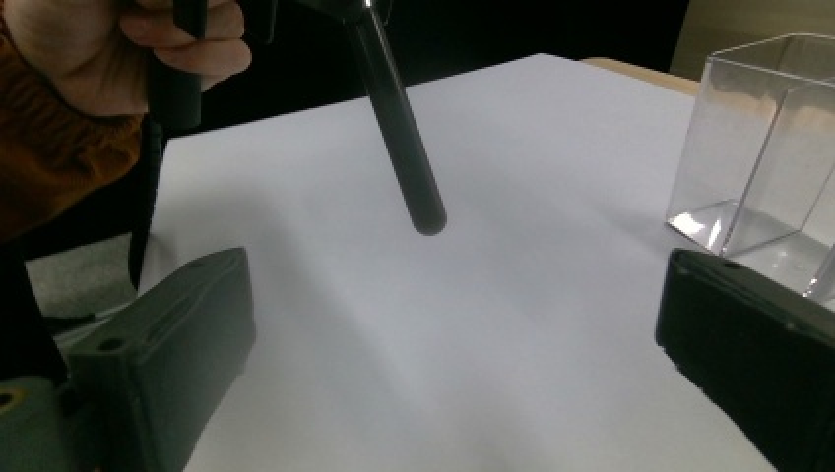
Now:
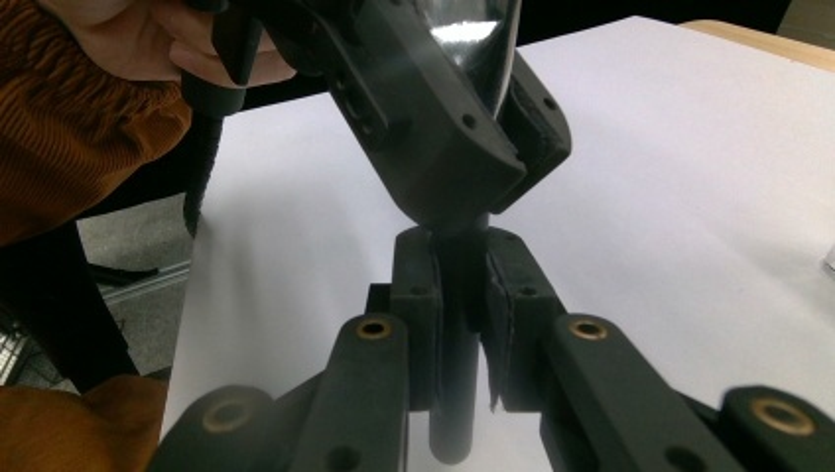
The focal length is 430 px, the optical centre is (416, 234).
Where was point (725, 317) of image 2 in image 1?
[592, 263]
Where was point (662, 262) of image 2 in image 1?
[548, 229]
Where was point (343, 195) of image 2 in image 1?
[285, 197]
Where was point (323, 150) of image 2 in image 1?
[268, 163]
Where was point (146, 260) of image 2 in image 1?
[80, 306]
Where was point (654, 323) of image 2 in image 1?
[539, 271]
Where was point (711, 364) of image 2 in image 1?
[580, 295]
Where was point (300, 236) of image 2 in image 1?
[246, 231]
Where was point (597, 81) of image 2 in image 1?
[506, 103]
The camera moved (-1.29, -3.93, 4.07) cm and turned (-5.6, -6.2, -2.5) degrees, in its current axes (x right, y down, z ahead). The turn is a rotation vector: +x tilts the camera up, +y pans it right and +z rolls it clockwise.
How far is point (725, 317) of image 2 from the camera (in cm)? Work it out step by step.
In image 1: (592, 263)
Lens distortion: small
Without the rotation = (592, 263) rotated by (5.6, 6.2, 2.5) degrees = (648, 230)
Disparity in y = 230 - 317 = -87 px
Pixels from centre = 230 - 234 = -4 px
Depth = (focal length * move down - pixels from centre * move ahead) / disparity = (430 * (-3.93) - (-4) * 4.07) / (-87) = (-1689.9 - (-16.28)) / (-87) = -1673.62 / (-87) = 19.2 cm
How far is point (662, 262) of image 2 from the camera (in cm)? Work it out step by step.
In image 1: (548, 229)
Lens distortion: small
Without the rotation = (548, 229) rotated by (5.6, 6.2, 2.5) degrees = (603, 193)
Disparity in y = 193 - 262 = -69 px
Pixels from centre = 193 - 234 = -41 px
Depth = (focal length * move down - pixels from centre * move ahead) / disparity = (430 * (-3.93) - (-41) * 4.07) / (-69) = (-1689.9 - (-166.87)) / (-69) = -1523.03 / (-69) = 22.1 cm
